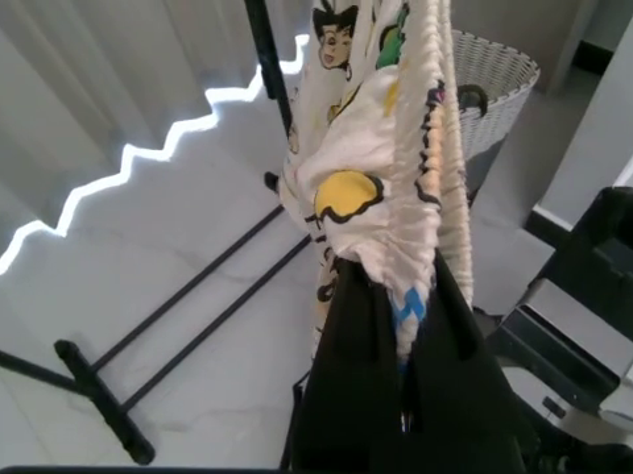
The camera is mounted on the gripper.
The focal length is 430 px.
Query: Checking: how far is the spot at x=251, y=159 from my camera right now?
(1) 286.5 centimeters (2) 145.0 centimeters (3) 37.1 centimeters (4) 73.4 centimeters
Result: 2
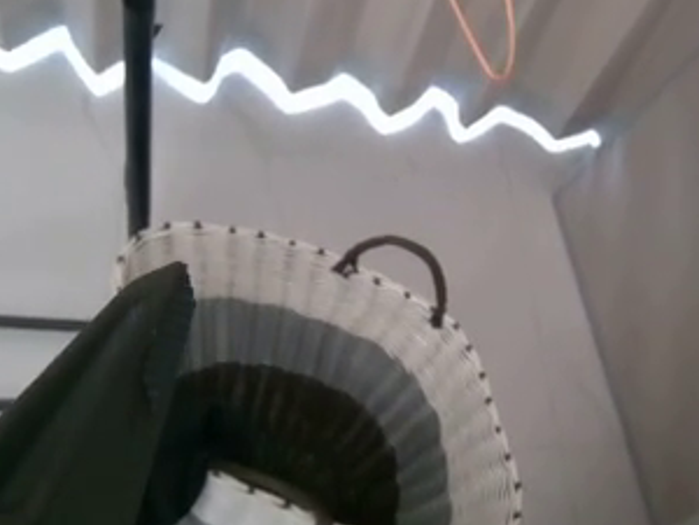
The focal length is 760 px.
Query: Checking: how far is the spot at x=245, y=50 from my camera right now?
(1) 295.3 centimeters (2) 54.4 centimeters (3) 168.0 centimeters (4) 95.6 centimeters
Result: 3
